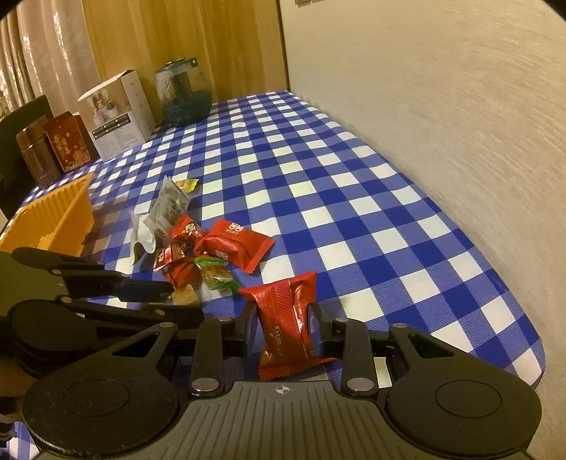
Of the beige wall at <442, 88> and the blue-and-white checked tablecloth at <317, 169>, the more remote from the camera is the blue-and-white checked tablecloth.
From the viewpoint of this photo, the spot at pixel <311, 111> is 50 cm away.
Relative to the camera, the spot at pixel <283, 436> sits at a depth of 4 cm.
